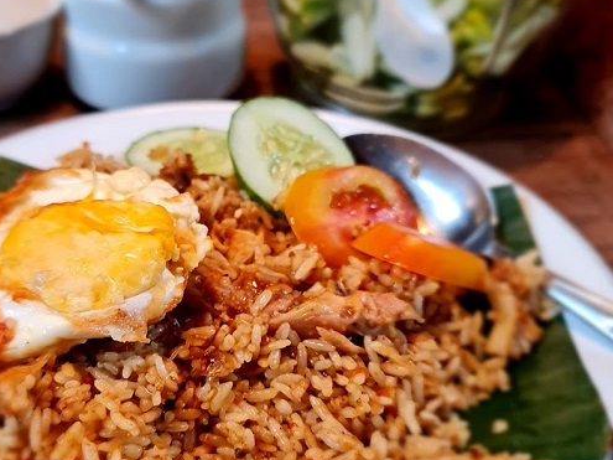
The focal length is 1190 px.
Q: So how long's the shredded chicken piece at (x=346, y=313)?
A: 2.0 in
